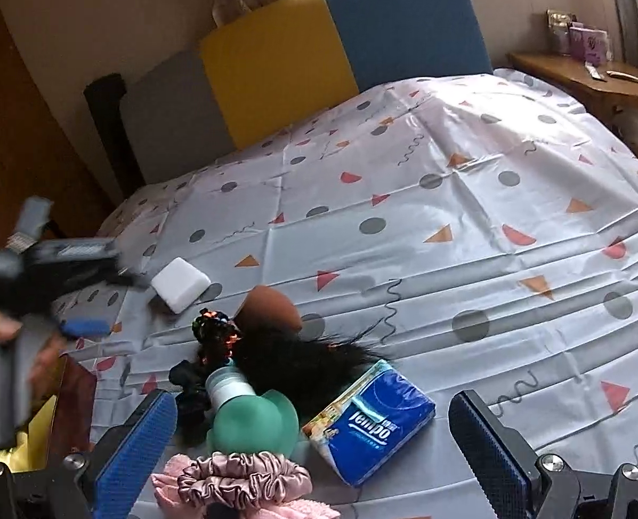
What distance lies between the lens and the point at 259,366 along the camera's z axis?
0.235 metres

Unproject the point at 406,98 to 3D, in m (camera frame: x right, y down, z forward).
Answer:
(0.160, -0.301, 0.542)

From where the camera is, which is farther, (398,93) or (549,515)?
(398,93)

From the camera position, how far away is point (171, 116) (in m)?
0.879

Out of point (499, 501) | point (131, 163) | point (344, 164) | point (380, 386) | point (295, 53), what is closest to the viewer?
point (499, 501)

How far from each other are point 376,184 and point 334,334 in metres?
0.234

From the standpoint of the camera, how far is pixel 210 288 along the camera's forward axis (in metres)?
0.382

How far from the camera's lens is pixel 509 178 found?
1.098 feet

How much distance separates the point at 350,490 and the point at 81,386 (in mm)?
328

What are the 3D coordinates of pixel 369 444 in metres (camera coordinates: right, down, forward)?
(0.031, 0.108, 0.171)

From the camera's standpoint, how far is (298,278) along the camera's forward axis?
1.123 feet

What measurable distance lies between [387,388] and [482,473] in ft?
0.408

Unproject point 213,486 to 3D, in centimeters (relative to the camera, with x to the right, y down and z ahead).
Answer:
(-5.9, 12.5, 14.5)

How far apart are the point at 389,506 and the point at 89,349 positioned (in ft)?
1.443

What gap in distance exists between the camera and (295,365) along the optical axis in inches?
8.95

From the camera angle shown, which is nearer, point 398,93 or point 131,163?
point 398,93

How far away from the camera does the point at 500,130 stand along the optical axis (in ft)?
1.218

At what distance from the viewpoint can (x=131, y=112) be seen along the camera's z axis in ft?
2.949

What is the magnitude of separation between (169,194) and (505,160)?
0.681 meters

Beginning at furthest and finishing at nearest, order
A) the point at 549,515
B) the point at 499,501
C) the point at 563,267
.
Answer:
the point at 563,267 → the point at 499,501 → the point at 549,515

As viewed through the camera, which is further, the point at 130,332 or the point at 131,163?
the point at 131,163

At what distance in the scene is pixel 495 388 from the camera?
0.626ft
